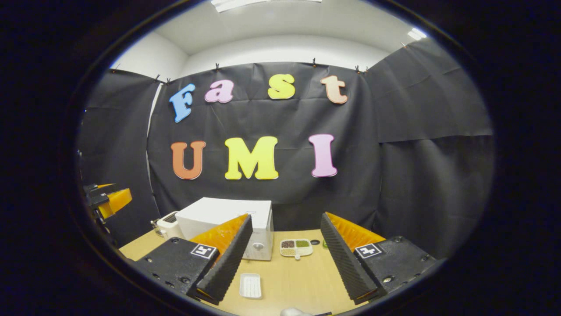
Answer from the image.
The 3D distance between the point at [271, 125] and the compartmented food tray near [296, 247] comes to 84cm.
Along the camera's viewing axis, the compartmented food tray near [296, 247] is 58cm out.
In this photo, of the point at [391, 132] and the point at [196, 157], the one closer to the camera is the point at [391, 132].
